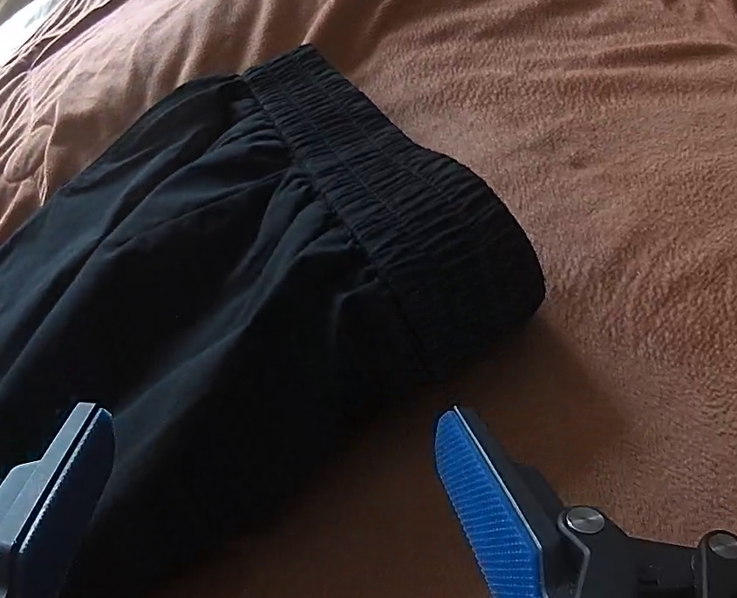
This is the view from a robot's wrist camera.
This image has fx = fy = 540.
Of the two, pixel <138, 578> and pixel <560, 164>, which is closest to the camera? pixel <138, 578>
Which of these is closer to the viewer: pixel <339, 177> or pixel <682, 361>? pixel <682, 361>
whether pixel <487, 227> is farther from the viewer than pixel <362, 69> nope
